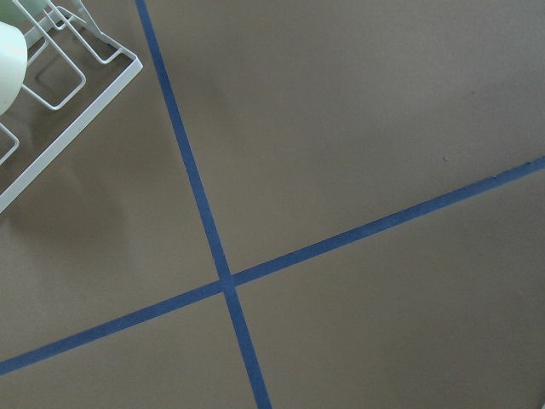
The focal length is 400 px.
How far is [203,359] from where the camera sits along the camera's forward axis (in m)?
0.300

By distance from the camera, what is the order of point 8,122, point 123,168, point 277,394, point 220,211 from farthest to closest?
point 8,122 → point 123,168 → point 220,211 → point 277,394

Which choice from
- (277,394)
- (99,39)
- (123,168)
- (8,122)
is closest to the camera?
(277,394)

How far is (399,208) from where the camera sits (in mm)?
323

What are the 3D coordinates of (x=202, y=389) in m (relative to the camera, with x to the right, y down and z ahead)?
(-0.052, 0.135, 0.293)

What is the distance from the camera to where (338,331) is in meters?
0.296

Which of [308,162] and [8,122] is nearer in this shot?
[308,162]

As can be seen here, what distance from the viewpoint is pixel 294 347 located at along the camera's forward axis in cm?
29.6

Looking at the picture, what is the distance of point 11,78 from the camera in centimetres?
29.1

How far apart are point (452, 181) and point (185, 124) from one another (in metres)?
0.242

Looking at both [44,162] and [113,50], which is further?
[113,50]

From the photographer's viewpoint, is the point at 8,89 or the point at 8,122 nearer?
the point at 8,89

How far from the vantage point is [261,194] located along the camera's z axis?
0.341 m

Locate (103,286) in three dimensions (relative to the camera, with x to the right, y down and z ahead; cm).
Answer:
(-14.0, 6.6, 32.8)

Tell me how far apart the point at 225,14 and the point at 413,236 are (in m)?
0.294

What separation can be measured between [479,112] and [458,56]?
6.1 cm

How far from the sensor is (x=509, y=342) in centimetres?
28.1

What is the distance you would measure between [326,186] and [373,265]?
7.6 centimetres

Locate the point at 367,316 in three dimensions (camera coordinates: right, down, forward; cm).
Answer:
(7.1, 8.2, 29.8)

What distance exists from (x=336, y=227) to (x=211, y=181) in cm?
11.6

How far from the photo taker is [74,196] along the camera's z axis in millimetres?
359

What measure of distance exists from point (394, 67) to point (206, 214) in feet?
0.722

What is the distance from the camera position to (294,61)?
1.259ft
